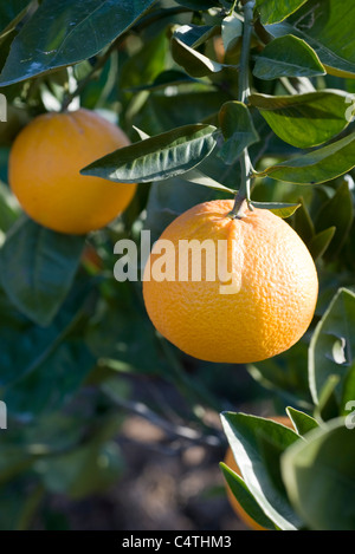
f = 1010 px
Prompt: Find the true width of the ripe orange at pixel [250, 294].
1. 0.9 inches
2. 0.5 inches
3. 1.7 inches
4. 3.1 inches
Response: 4. 3.1 inches

